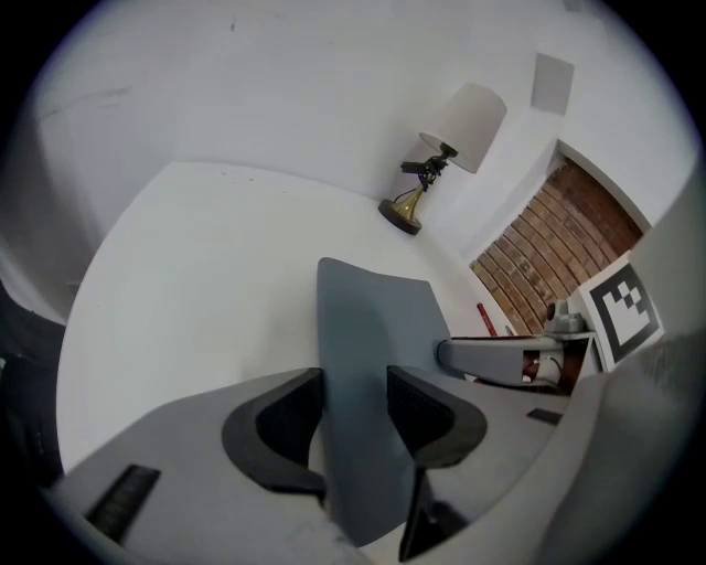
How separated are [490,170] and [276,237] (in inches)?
32.43

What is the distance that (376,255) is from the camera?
252mm

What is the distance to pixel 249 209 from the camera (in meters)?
0.186

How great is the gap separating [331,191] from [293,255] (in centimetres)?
25.3

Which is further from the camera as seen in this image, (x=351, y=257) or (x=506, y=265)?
(x=506, y=265)

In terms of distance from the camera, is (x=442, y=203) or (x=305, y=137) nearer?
(x=305, y=137)

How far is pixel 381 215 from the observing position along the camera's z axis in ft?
1.278

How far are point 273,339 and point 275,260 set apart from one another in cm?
8.0

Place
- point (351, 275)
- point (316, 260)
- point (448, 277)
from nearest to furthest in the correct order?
point (351, 275) → point (316, 260) → point (448, 277)

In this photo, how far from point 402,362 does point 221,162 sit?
437mm

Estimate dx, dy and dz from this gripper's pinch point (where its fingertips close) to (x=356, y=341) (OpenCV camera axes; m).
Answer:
(-0.005, -0.010, 0.009)

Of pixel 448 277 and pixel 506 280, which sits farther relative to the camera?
pixel 506 280

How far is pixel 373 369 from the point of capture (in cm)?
11.1

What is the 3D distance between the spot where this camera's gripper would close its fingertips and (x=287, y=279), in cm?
9.6

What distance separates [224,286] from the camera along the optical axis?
4.47 inches

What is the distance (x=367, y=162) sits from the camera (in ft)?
1.198

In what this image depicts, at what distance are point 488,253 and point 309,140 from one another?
2.896 ft

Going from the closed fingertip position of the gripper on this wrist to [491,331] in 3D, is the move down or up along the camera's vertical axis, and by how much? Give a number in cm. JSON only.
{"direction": "down", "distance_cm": 4.8}

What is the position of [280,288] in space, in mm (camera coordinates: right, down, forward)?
(-63, 5, 138)

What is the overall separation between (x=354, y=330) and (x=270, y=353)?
0.204 feet

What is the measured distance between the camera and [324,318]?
120 mm

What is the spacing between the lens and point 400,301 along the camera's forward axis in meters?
0.154

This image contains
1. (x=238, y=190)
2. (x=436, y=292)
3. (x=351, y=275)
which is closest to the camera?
(x=351, y=275)

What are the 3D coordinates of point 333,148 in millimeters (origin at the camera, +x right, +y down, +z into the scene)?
(-43, -300, 310)

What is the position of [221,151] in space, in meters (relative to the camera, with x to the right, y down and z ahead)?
(-0.253, -0.252, 0.217)

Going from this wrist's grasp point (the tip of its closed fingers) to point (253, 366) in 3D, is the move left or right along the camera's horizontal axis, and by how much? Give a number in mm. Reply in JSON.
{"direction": "left", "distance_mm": 72}

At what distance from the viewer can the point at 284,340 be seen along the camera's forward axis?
0.112m
